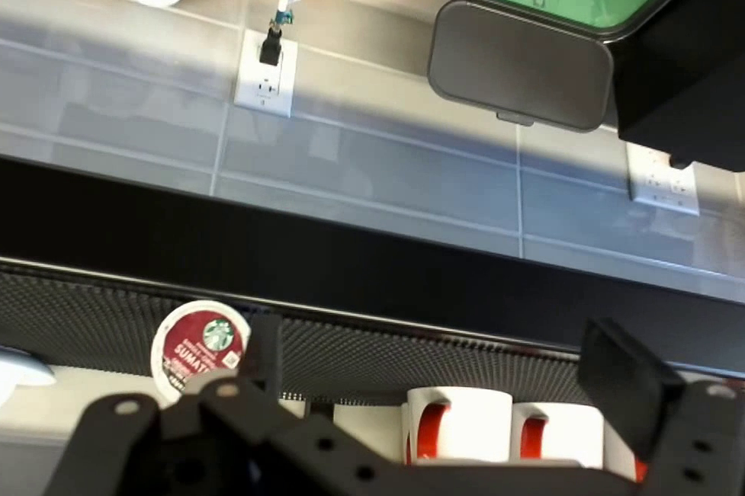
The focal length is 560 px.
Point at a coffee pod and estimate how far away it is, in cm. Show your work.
Position in the image: (195, 343)
Opposite edges: (151, 365), (244, 320)
Size in the image = sqrt((244 - 151)**2 + (365 - 320)**2) = 103 px
Real size ~ 4.8 cm
Distance from the camera = focal length * real size / size in the image = 560 * 4.8 / 103 = 26.1 cm
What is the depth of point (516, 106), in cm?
64.4
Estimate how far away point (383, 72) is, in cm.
73.5
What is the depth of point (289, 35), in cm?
70.7
